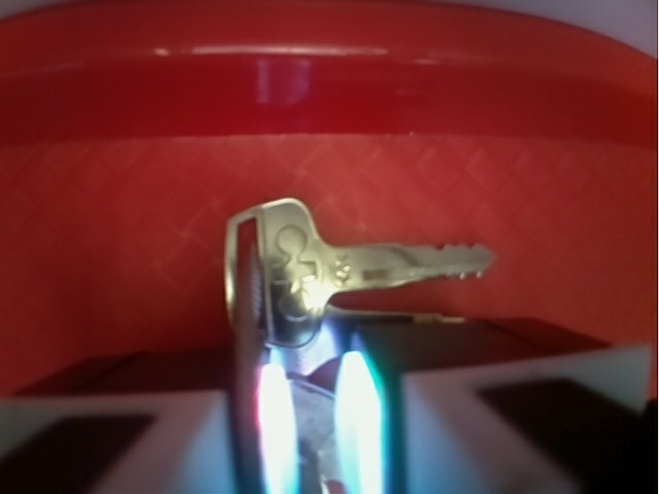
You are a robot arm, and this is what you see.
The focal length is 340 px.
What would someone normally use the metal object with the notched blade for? It is normally used to open or close a lock.
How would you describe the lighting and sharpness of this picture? Dim and soft-focused, with bright glare near the bottom
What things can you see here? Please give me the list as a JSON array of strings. ["metal key", "red container", "gripper"]
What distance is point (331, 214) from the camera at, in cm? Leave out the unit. 6.7
